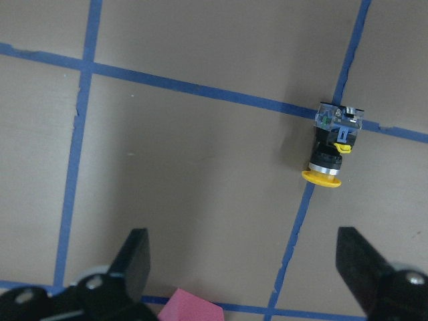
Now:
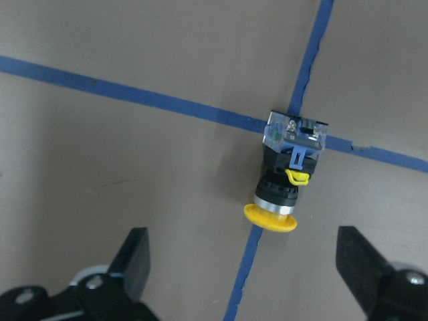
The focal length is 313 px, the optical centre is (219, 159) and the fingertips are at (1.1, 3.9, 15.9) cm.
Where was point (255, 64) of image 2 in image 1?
[308, 70]
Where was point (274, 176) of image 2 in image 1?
[326, 148]
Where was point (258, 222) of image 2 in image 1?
[314, 180]
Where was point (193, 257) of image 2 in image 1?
[263, 210]
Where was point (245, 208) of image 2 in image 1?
[302, 172]
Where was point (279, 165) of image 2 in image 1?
[330, 140]
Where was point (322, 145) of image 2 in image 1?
[359, 125]
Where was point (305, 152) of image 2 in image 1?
[348, 131]
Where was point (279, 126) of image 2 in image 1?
[328, 113]
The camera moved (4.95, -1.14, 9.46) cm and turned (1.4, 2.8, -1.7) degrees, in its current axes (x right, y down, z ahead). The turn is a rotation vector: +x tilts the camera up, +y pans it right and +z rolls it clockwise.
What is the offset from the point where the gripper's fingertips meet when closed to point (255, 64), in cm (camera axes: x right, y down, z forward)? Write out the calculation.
Match in image 1: (308, 70)
Lens distortion: small
Without the rotation = (308, 70) rotated by (-1.4, -2.8, 1.7) degrees = (294, 82)
Parallax in x = 294 - 255 = 39 px
Pixels from centre = 294 - 219 = 75 px
Depth = (focal length × move right - pixels from centre × move ahead) / parallax = (313 × 4.95 - 75 × 9.46) / 39 = (1549.35 - 709.5) / 39 = 839.85 / 39 = 21.5 cm
Right of the camera = (x - centre x) × depth / focal length = (255 - 219) × 21.5 / 313 = 2.5 cm
Down from the camera = (y - centre y) × depth / focal length = (64 - 159) × 21.5 / 313 = -6.5 cm
Offset = (right, down, depth) - fingertips = (2.5, -6.5, 21.5) - (1.1, 3.9, 15.9) = (1.4, -10.4, 5.6) cm
Between the fingers? no
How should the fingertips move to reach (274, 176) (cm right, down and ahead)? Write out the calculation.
Match in image 1: (326, 148)
Lens distortion: small
Without the rotation = (326, 148) rotated by (-1.4, -2.8, 1.7) degrees = (309, 159)
Parallax in x = 309 - 274 = 35 px
Pixels from centre = 309 - 219 = 90 px
Depth = (focal length × move right - pixels from centre × move ahead) / parallax = (313 × 4.95 - 90 × 9.46) / 35 = (1549.35 - 851.4) / 35 = 697.95 / 35 = 19.9 cm
Right of the camera = (x - centre x) × depth / focal length = (274 - 219) × 19.9 / 313 = 3.5 cm
Down from the camera = (y - centre y) × depth / focal length = (176 - 159) × 19.9 / 313 = 1.1 cm
Offset = (right, down, depth) - fingertips = (3.5, 1.1, 19.9) - (1.1, 3.9, 15.9) = (2.4, -2.8, 4.0) cm
Between the fingers? no
